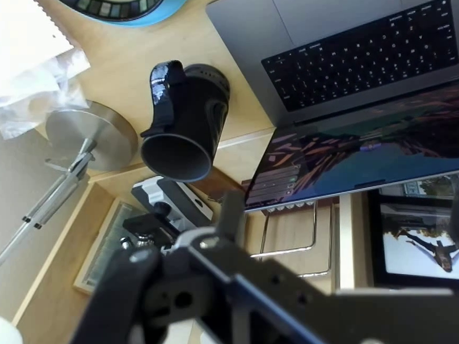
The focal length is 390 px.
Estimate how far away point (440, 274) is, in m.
0.611
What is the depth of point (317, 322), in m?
0.076
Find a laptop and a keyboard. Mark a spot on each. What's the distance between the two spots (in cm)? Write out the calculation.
Laptop: pixel (357, 43), depth ≈ 57.2 cm
Keyboard: pixel (401, 46), depth ≈ 56.9 cm
Offset in the image plane ≈ 6.4 cm
Depth offset = 57.2 − 56.9 = 0.3 cm
Straight-line distance = √(offset in the image plane² + depth offset²) = √(6.4² + 0.3²) = 6.4 cm
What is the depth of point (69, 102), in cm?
70.1
